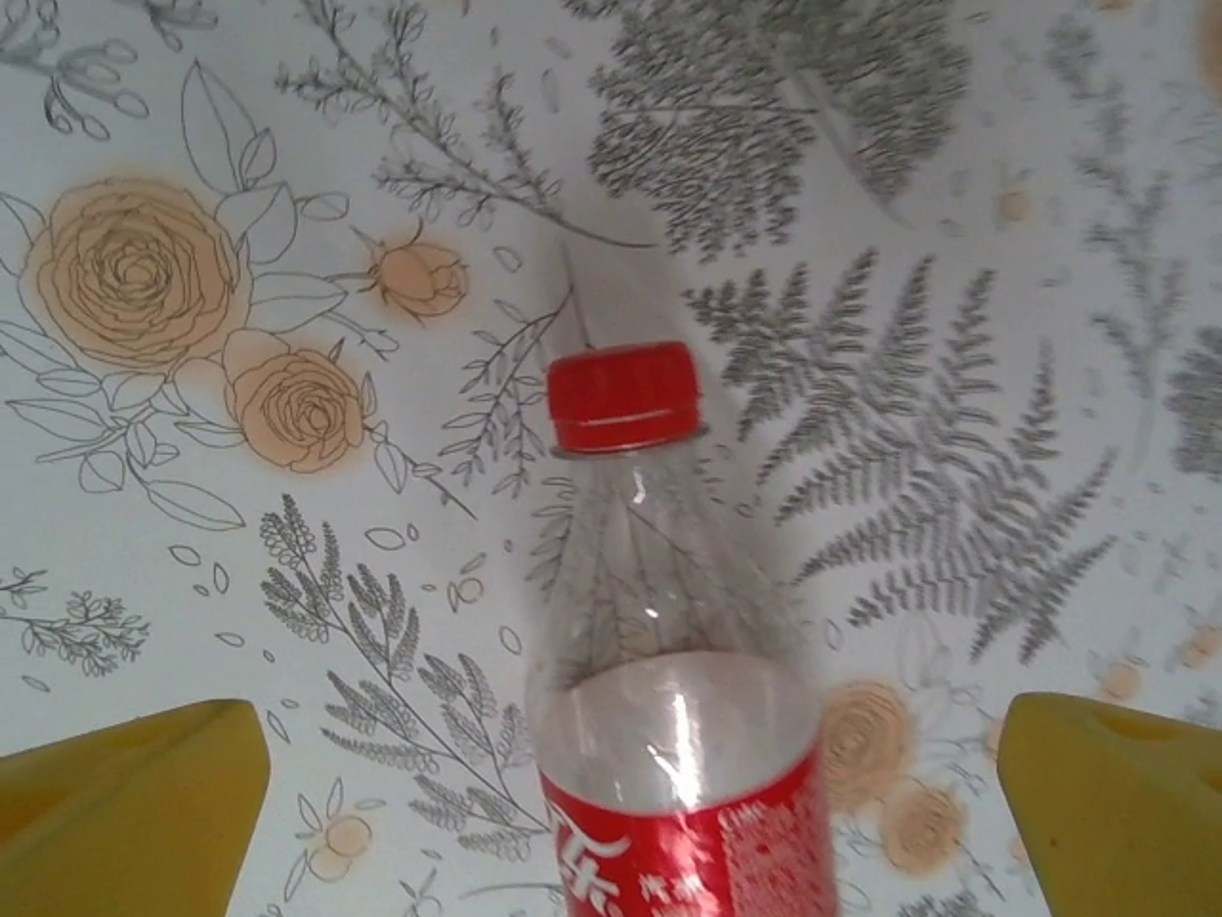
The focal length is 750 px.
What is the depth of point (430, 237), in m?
0.167
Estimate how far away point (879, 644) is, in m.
0.213
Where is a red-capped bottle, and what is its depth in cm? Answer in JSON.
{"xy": [673, 698], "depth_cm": 14.4}
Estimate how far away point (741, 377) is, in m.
0.191
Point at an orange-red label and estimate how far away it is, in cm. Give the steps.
Location: (749, 854)
Endpoints: (561, 860), (830, 830)
Apparent size = √((830 - 561)² + (860 - 830)²) = 271 px
True size ≈ 5.4 cm
Distance from the camera = focal length × true size / apparent size = 750 × 5.4 / 271 = 14.9 cm
